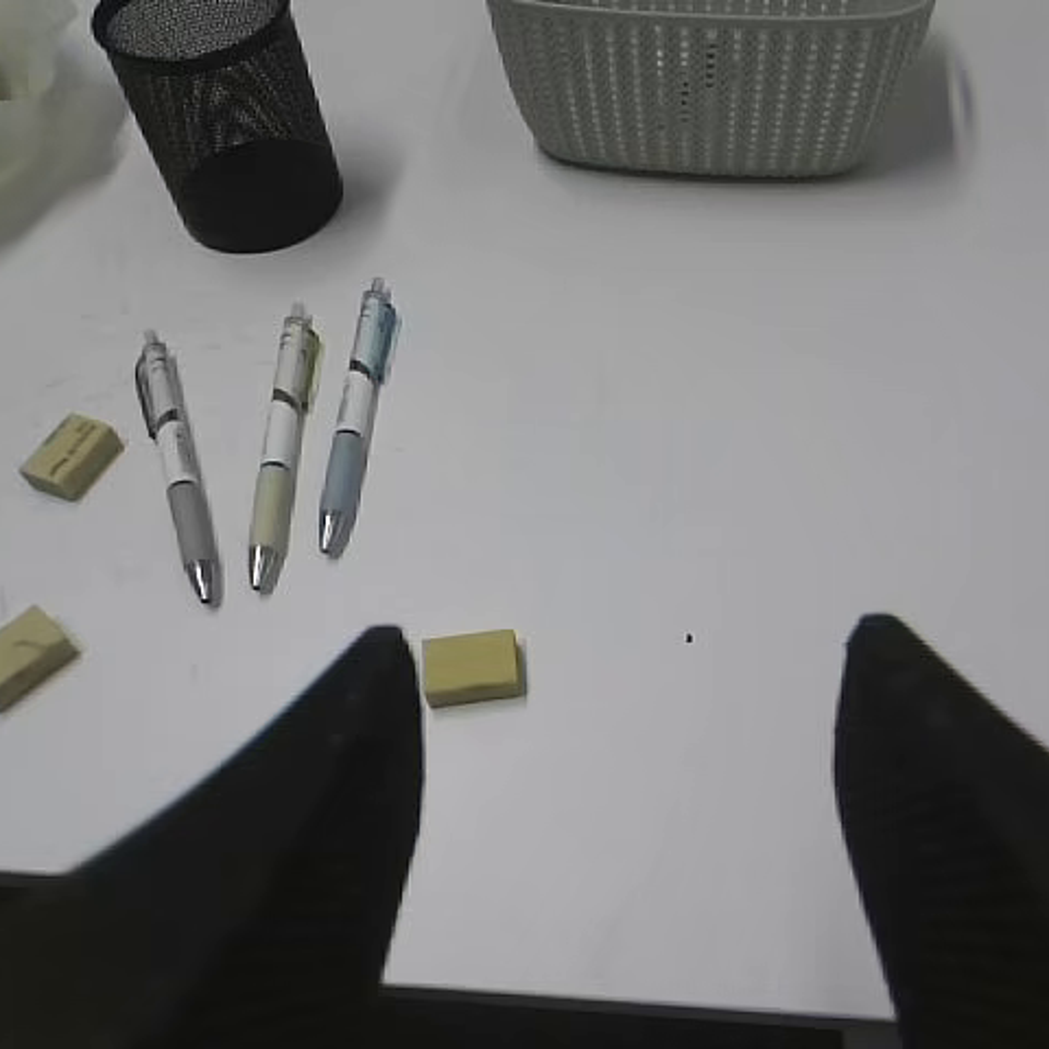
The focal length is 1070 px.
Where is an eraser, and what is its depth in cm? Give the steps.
Location: (470, 667)
Edges: (469, 635), (477, 703)
Size in the image = sqrt((477 - 469)^2 + (703 - 635)^2) = 68 px
Physical size ≈ 2.3 cm
Distance = focal length * physical size / size in the image = 1070 * 2.3 / 68 = 36.2 cm
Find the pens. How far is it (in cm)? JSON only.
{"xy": [276, 449], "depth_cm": 42.4}
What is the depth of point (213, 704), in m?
0.37
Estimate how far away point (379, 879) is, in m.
0.10
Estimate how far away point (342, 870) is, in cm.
9.2
